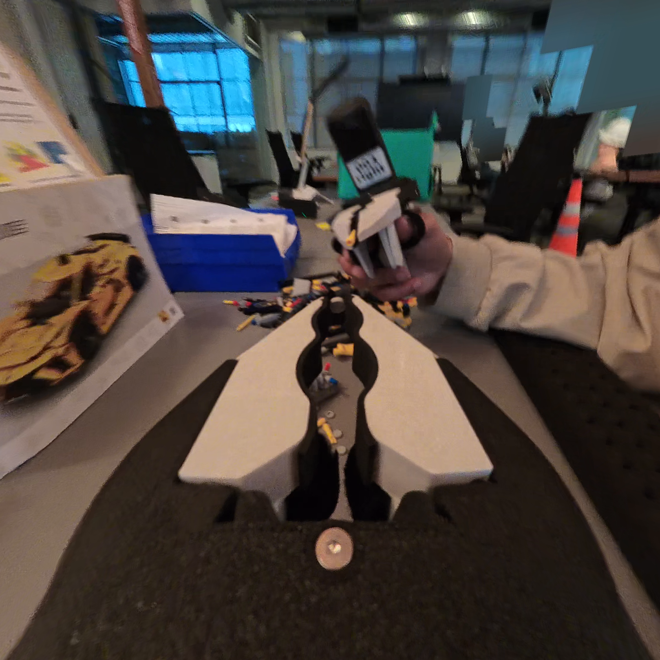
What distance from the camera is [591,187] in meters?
2.729

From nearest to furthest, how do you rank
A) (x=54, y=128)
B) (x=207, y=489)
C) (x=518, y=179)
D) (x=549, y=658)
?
(x=549, y=658) → (x=207, y=489) → (x=54, y=128) → (x=518, y=179)

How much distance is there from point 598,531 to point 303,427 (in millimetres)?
252

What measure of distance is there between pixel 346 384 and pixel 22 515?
263 mm

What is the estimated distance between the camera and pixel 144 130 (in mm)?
1275

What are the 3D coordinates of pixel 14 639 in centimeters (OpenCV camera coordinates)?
(-16.3, 16.1, 17.0)

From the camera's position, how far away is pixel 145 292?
415 mm

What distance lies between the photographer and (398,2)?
4.414 m

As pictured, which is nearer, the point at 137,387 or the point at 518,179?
the point at 137,387

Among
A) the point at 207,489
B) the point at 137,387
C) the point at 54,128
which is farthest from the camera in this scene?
the point at 54,128

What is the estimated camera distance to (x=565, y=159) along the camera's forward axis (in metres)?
0.971

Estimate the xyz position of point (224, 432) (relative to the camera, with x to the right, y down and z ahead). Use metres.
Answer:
(-0.024, 0.024, 0.074)

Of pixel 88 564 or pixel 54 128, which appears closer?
pixel 88 564

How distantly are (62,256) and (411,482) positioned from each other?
370 millimetres

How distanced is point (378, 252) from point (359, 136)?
0.376 feet

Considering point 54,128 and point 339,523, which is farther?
point 54,128

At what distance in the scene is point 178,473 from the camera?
66 mm

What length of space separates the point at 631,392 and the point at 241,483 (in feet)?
1.224

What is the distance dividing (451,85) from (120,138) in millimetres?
5188

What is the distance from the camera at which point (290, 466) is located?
69 millimetres

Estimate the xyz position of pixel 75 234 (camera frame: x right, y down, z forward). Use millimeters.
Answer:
(-248, -92, 320)

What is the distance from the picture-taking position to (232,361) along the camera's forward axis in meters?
0.096

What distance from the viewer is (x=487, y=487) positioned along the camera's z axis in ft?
0.202
